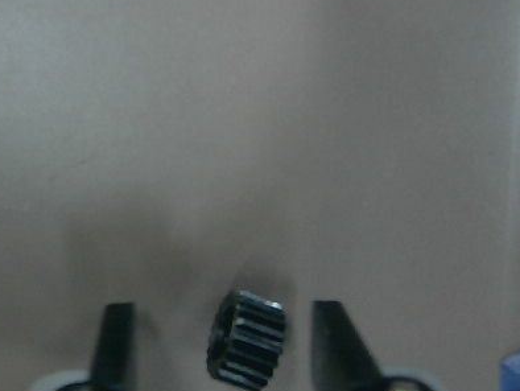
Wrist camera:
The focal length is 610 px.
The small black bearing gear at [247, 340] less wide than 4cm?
Yes

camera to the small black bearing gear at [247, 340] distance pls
14.9cm

